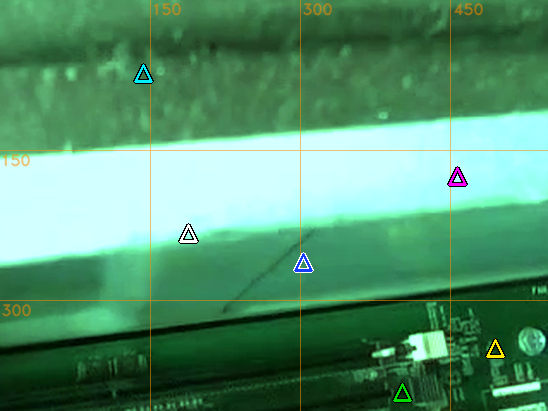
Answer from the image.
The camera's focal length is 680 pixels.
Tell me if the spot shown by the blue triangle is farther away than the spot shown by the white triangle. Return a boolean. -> true
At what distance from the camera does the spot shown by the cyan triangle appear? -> 3.5 cm
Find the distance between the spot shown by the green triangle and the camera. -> 18.4 cm
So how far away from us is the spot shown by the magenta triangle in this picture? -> 3.8 cm
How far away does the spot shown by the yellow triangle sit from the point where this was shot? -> 19.8 cm
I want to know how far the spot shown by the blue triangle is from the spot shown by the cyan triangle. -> 8.8 cm
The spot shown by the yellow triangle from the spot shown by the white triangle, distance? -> 18.2 cm
